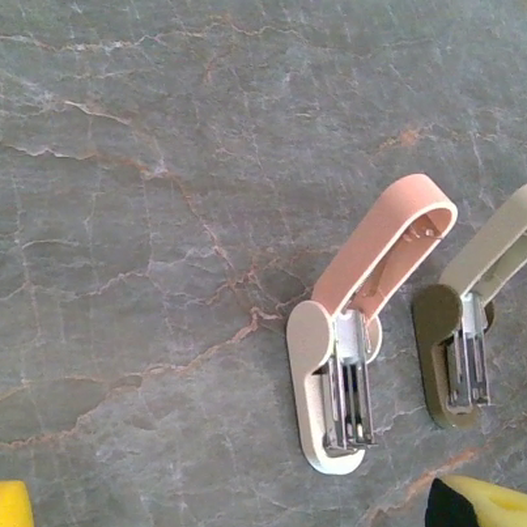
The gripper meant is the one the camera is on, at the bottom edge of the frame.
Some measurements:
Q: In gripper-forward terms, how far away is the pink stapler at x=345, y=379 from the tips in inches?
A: ~3.8 in
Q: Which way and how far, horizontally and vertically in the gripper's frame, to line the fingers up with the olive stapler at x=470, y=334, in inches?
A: 4.3 in to the right / 1.4 in down
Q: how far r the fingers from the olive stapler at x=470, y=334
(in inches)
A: ~7.1 in
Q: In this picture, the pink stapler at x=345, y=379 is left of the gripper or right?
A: right
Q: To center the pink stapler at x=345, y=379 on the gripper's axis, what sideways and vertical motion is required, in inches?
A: 1.7 in to the right / 1.4 in down
